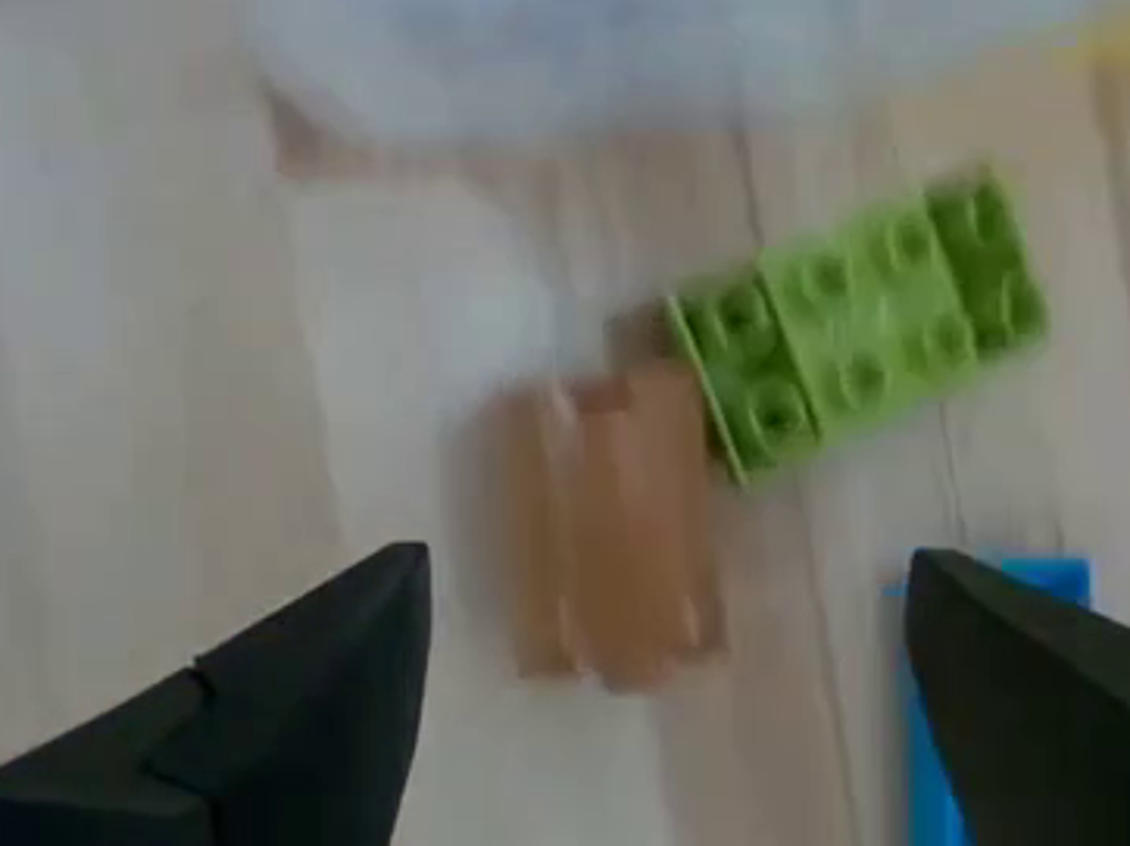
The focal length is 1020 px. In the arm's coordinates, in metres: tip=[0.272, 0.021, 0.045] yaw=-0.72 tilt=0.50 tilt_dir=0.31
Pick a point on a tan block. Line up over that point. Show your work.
Tan block: pixel (610, 526)
Going straight down, the gripper lands at: (589, 562)
Error right in the image ≈ 0.002 m
Error up in the image ≈ 0.005 m
Image right, in the arm's axes = (cos(yaw), sin(yaw)) = (cos(-0.72), sin(-0.72)) = (0.752, -0.659)
Image up, in the arm's axes = (-sin(yaw), cos(yaw)) = (0.659, 0.752)
Move = error right × image right + error up × image up = 0.002 × (0.752, -0.659) + 0.005 × (0.659, 0.752) = (0.005, 0.002) m
Target = tip + move = (0.272, 0.021) + (0.005, 0.002) = (0.277, 0.023) m
Distance to move = √(0.005² + 0.002²) = 0.005 m
Already lined up (within 0.02 m)? 0.005 < 0.02, so yes
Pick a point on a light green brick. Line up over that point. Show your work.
Light green brick: pixel (859, 319)
Going straight down, the gripper lands at: (589, 562)
Error right in the image ≈ 0.047 m
Error up in the image ≈ 0.037 m
Image right, in the arm's axes = (cos(yaw), sin(yaw)) = (cos(-0.72), sin(-0.72)) = (0.752, -0.659)
Image up, in the arm's axes = (-sin(yaw), cos(yaw)) = (0.659, 0.752)
Move = error right × image right + error up × image up = 0.047 × (0.752, -0.659) + 0.037 × (0.659, 0.752) = (0.060, -0.003) m
Target = tip + move = (0.272, 0.021) + (0.060, -0.003) = (0.332, 0.018) m
Distance to move = √(0.060² + (-0.003)²) = 0.060 m
Already lined up (within 0.02 m)? 0.060 ≥ 0.02, so no
